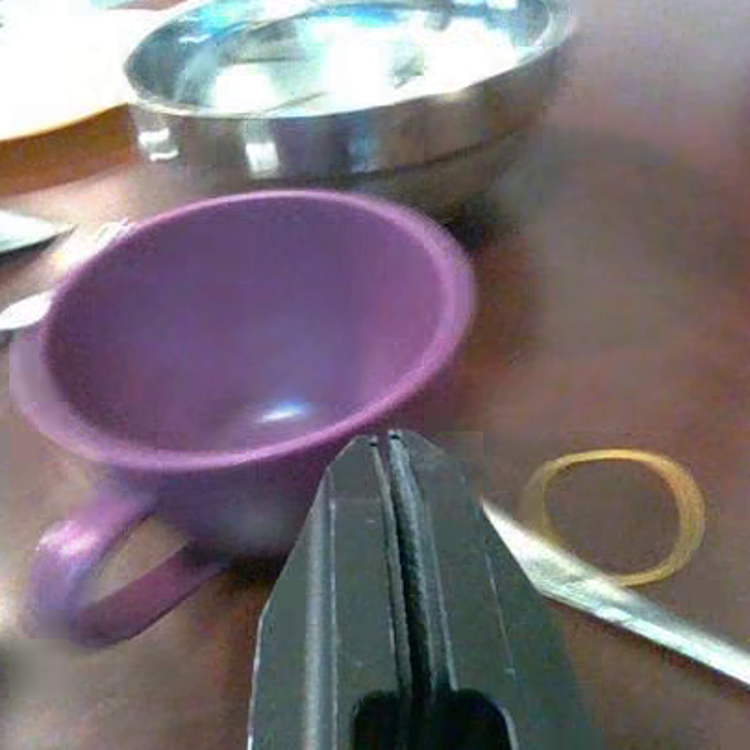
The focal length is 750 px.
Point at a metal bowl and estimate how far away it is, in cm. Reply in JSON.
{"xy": [250, 93], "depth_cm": 32.6}
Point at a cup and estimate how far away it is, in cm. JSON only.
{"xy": [254, 330], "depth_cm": 21.9}
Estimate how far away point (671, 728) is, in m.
0.148
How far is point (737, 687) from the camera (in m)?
0.152
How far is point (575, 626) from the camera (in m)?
0.166
